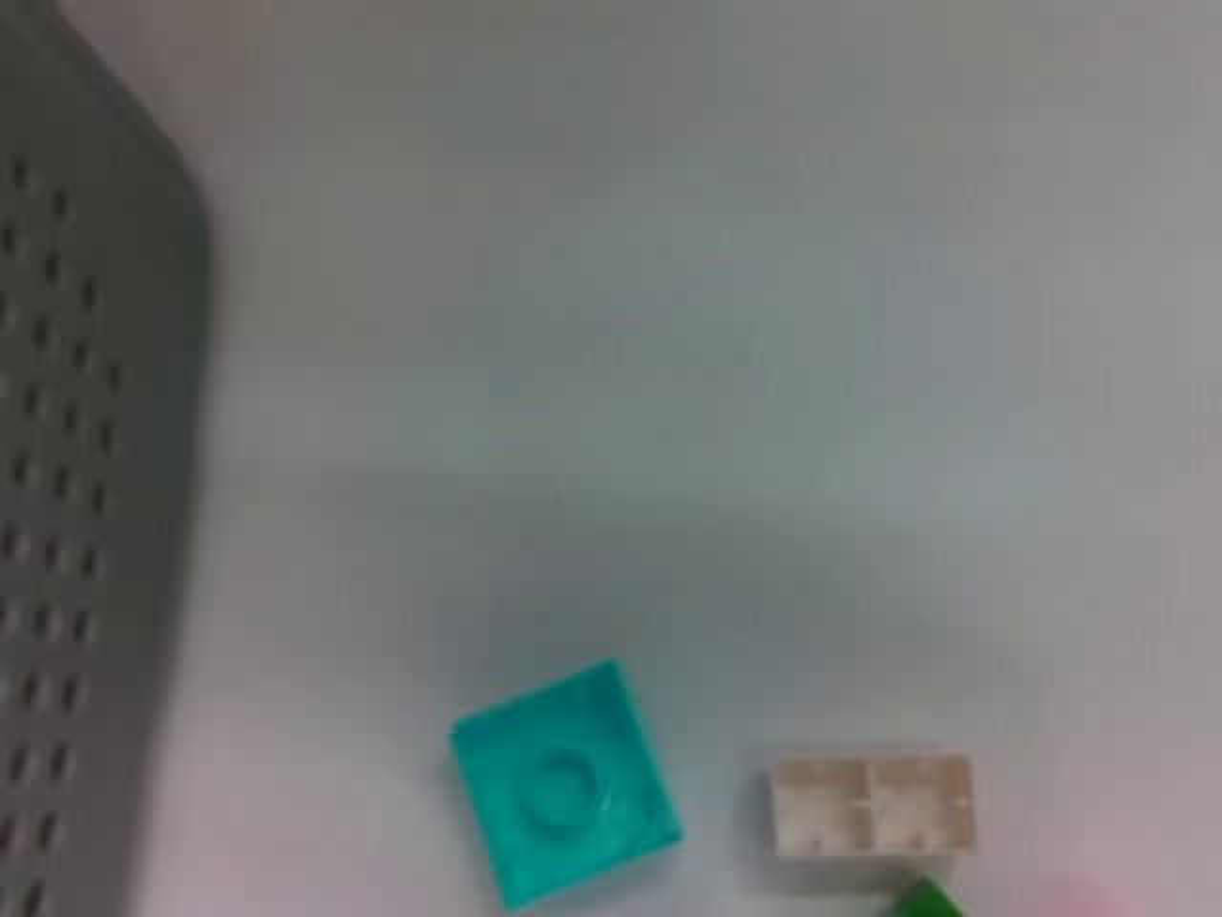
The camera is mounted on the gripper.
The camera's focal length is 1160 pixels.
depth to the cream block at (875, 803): 18.6 cm.
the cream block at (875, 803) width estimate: 1.5 cm.
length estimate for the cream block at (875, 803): 3.1 cm.
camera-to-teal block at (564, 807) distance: 19.5 cm.
